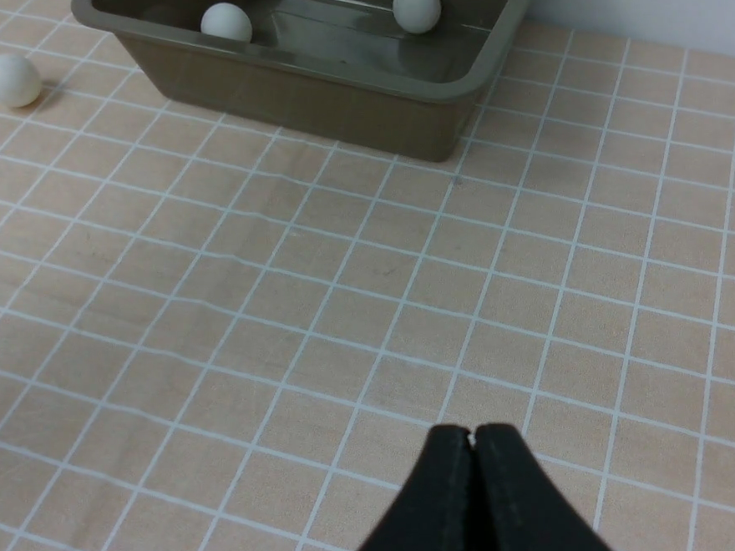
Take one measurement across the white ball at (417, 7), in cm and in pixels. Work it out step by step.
Physical size ≈ 4.0 cm
Edge pixels: (392, 7), (440, 7)
Apparent size = 440 − 392 = 48 px
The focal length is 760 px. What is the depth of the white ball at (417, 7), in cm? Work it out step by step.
Depth = focal length × physical size ÷ apparent size = 760 × 4.0 ÷ 48 = 63.3 cm
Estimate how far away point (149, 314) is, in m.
0.483
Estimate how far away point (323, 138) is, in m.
0.580
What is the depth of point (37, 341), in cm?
47.1
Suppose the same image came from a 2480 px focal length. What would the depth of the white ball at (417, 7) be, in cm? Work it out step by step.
Depth = focal length × physical size ÷ apparent size = 2480 × 4.0 ÷ 48 = 206.7 cm
